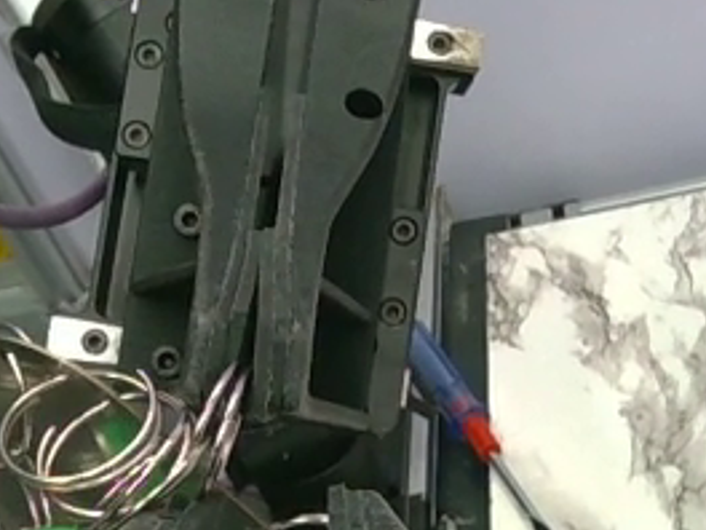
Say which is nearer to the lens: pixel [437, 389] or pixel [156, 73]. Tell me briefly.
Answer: Of the two, pixel [437, 389] and pixel [156, 73], the one nearest the camera is pixel [156, 73].
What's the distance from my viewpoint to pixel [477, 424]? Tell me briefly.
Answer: The camera sees pixel [477, 424] at a depth of 55.7 cm.
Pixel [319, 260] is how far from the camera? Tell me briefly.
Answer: From where the picture was taken, pixel [319, 260] is about 16.4 cm away.
